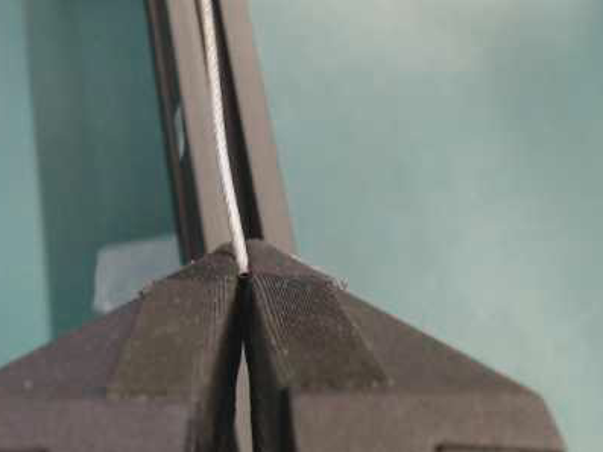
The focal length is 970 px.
closer: the spot at pixel (553, 17) or the spot at pixel (397, 272) = spot at pixel (397, 272)
the spot at pixel (85, 46) distance from viewpoint (metres) = 0.253
depth of the spot at pixel (220, 29) (metres) = 0.225
nearest to cam (the spot at pixel (93, 375)|the spot at pixel (374, 282)) = spot at pixel (93, 375)
the spot at pixel (12, 263) depth from viewpoint (metres) = 0.219
